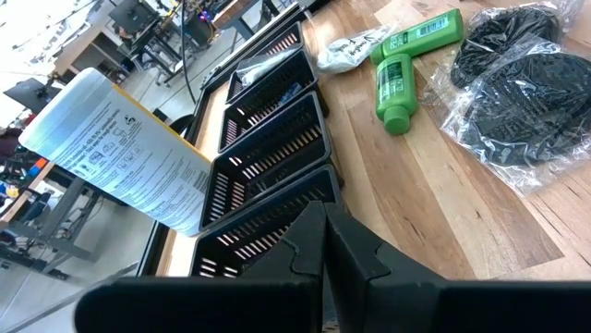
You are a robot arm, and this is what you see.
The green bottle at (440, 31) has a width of three centimetres.
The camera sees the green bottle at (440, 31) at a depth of thirty centimetres.
